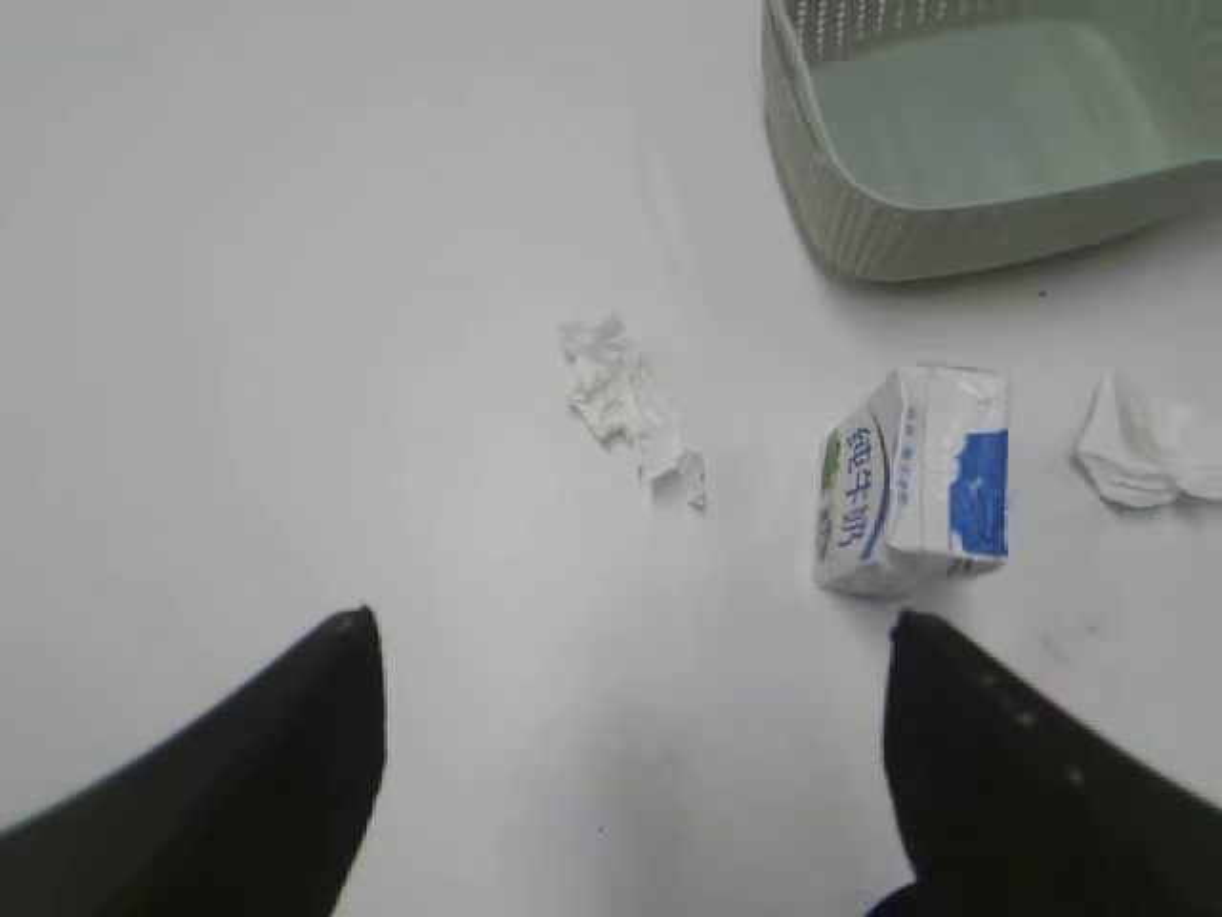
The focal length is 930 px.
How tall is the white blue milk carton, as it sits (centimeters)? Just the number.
10.7
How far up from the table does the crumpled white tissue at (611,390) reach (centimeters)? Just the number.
3.7
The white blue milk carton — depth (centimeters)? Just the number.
30.4
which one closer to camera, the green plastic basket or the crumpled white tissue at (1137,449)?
crumpled white tissue
